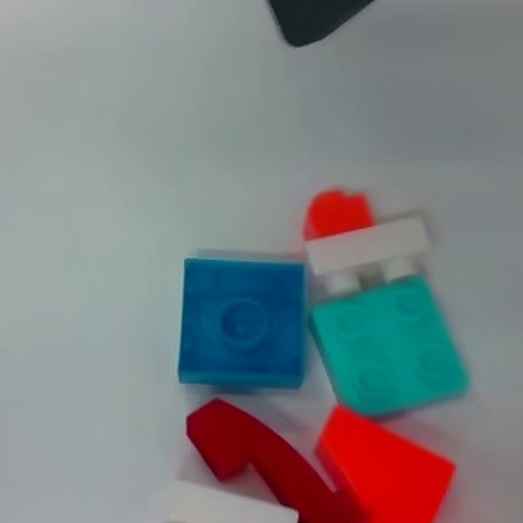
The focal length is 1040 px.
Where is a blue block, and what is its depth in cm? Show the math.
Pixel: (245, 308)
Endpoints: (241, 388), (246, 262)
Size in the image = sqrt((246 - 241)^2 + (388 - 262)^2) = 126 px
True size ≈ 3.3 cm
Distance from the camera = focal length * true size / size in the image = 1040 * 3.3 / 126 = 27.2 cm
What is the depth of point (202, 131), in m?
0.299
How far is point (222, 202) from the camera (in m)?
0.290
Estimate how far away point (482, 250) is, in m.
0.283
